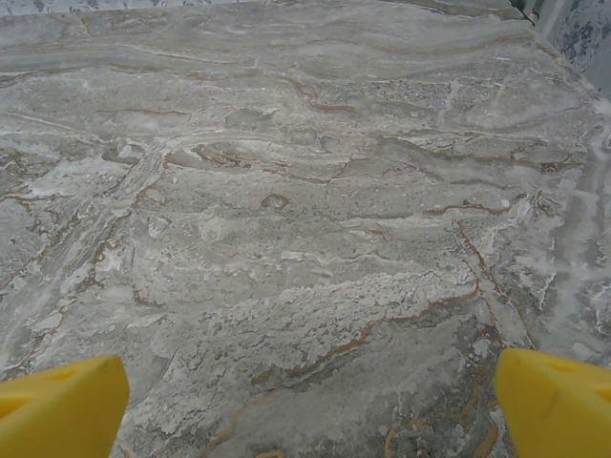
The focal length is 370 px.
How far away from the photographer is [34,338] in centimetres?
15.8

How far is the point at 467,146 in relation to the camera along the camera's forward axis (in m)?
0.23

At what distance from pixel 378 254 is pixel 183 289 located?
9.3 centimetres

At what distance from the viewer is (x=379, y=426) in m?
0.14

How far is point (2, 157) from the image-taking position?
0.750 ft

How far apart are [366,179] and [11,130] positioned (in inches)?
9.24

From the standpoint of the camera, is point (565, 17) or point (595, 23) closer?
point (595, 23)

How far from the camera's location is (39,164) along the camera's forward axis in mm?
224

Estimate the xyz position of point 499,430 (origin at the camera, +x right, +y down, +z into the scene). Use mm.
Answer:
(70, 73, 134)

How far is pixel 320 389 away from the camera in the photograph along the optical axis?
144mm

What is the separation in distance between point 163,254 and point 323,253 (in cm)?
7.9

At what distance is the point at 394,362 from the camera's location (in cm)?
15.0

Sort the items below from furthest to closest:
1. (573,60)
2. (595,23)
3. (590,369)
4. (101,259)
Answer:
(573,60) → (595,23) → (101,259) → (590,369)

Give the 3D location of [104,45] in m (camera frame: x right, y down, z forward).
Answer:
(-0.172, -0.157, 0.314)

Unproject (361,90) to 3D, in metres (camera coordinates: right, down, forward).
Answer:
(0.039, -0.100, 0.267)

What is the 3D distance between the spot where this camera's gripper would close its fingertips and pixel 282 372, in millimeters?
60

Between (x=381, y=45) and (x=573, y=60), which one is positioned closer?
(x=381, y=45)

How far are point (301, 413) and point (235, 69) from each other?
24.9 centimetres

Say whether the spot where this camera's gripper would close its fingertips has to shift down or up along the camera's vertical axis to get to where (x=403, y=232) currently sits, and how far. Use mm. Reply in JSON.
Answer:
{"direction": "up", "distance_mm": 34}

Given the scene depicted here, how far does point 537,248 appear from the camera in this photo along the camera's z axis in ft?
0.60

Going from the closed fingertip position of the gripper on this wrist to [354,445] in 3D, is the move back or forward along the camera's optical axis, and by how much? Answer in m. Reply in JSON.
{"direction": "forward", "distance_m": 0.039}

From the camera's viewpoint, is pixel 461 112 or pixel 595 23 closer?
pixel 461 112

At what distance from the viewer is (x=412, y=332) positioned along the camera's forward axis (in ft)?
0.52

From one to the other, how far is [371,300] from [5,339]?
159 millimetres

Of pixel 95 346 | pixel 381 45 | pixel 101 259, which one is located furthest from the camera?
pixel 381 45

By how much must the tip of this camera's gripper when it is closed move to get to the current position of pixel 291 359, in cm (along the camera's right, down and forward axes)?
(-0.7, 1.7, 5.8)

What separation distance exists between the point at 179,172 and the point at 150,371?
0.12 metres
